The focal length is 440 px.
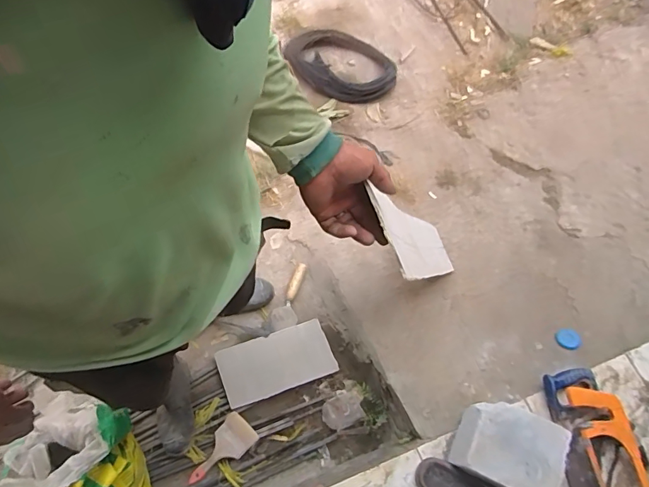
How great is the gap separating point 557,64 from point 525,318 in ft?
3.668

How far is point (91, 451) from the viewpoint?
88.7cm

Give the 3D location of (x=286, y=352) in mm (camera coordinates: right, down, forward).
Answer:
(-117, 318, 1271)

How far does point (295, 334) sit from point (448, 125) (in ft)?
3.087

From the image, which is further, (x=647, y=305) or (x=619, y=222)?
(x=619, y=222)

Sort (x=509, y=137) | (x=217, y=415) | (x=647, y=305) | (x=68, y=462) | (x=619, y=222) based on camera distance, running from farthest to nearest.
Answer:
(x=509, y=137), (x=619, y=222), (x=647, y=305), (x=217, y=415), (x=68, y=462)

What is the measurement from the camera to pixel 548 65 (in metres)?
1.881

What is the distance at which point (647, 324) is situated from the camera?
128.7cm

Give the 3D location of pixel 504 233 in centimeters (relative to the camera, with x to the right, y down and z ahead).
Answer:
(53.3, -2.5, 143.2)

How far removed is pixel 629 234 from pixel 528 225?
0.901 feet

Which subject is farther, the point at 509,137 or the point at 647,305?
the point at 509,137

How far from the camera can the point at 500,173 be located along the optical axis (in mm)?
1573

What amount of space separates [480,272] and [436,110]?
26.50 inches

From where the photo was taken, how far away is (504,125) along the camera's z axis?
5.664 ft

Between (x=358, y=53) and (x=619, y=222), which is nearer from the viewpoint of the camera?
(x=619, y=222)

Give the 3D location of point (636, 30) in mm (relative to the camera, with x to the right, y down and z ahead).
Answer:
(1170, -807, 1922)

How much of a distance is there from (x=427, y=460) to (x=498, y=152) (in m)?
1.052

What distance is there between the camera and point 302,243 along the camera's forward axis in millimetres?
1413

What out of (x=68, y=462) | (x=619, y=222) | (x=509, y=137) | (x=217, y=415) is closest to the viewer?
(x=68, y=462)

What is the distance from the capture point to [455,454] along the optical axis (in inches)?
41.11

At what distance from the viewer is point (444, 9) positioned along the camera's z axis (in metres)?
1.925

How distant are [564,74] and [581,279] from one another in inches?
36.54

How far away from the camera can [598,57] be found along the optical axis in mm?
1900
